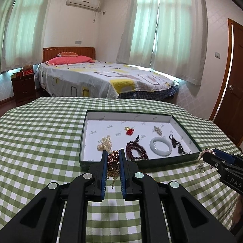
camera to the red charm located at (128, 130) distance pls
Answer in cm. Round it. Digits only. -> 35
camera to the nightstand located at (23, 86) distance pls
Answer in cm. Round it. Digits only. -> 138
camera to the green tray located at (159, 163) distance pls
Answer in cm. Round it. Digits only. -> 24
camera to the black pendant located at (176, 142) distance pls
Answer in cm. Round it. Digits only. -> 33
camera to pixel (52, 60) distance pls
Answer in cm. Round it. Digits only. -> 165
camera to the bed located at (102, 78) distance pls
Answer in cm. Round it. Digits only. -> 68
